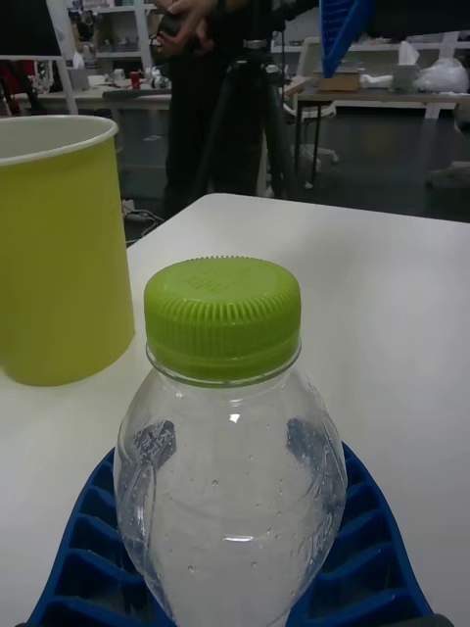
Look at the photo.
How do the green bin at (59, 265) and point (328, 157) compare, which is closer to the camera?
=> the green bin at (59, 265)
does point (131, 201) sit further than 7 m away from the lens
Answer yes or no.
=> No.
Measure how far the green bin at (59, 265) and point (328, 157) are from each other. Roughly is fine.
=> My estimate is 3.8 m.
